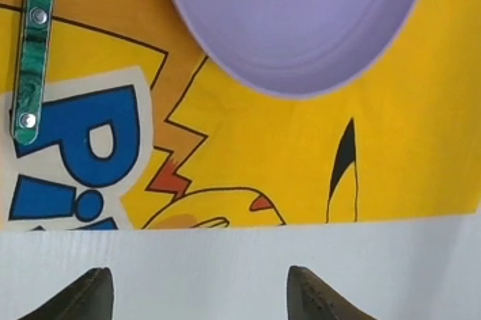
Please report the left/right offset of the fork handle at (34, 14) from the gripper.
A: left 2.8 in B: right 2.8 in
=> A
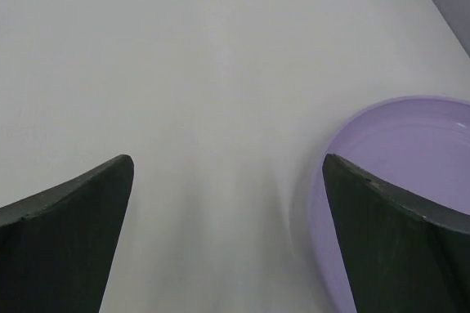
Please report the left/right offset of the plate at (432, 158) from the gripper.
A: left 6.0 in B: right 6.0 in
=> B
